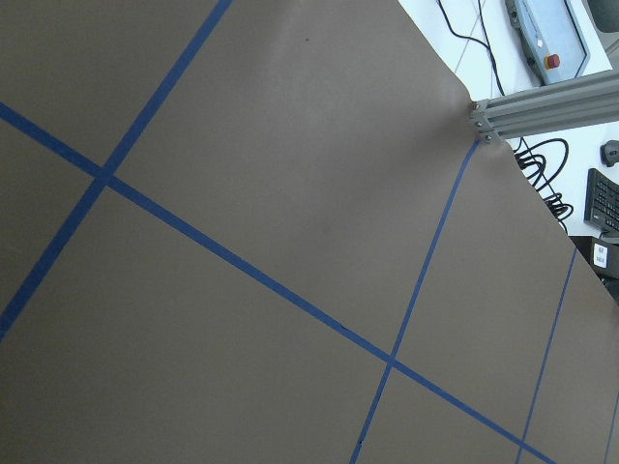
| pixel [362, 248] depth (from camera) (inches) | 21.3 |
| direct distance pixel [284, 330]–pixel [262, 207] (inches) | 5.2 |
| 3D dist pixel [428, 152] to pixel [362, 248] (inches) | 7.1 |
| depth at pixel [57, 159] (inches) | 13.6 |
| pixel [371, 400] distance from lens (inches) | 21.8 |
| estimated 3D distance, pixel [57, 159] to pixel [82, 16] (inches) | 4.6 |
